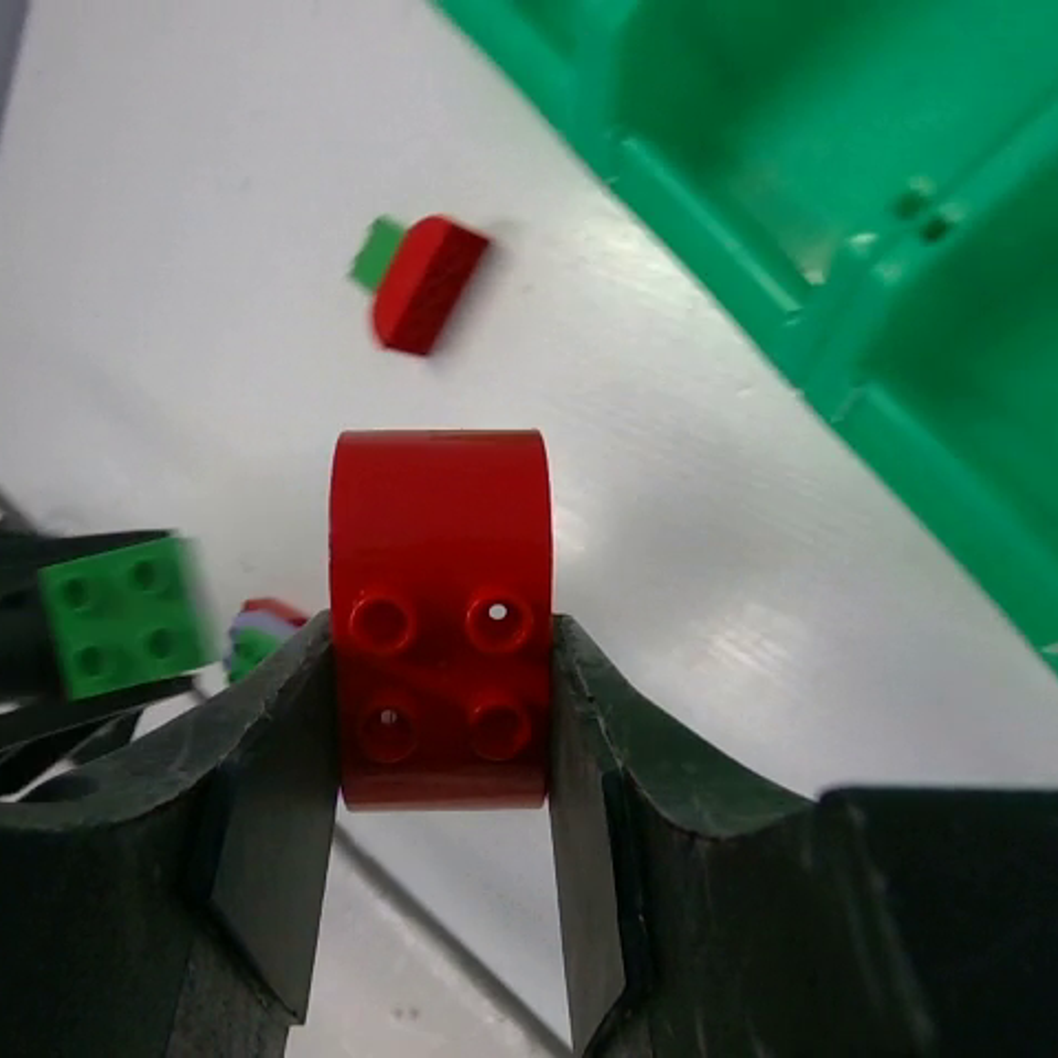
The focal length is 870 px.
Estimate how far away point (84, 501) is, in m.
0.573
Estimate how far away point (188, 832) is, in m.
0.069
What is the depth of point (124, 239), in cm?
54.4
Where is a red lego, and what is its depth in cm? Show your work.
Location: (439, 516)
Edges: (441, 433), (441, 805)
Apparent size = 805 - 433 = 372 px
True size: about 5.8 cm
Distance = focal length * true size / apparent size = 870 * 5.8 / 372 = 13.6 cm
